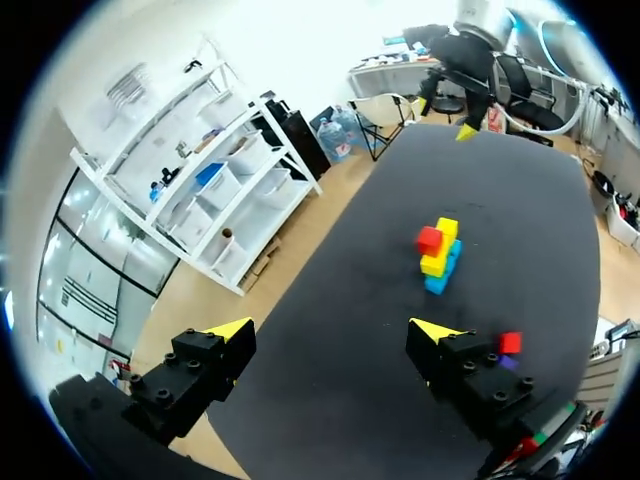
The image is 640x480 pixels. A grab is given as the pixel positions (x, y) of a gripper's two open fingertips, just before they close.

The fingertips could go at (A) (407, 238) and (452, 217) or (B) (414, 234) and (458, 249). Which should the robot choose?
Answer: B

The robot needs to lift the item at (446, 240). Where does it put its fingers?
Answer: [[421, 227], [459, 258]]

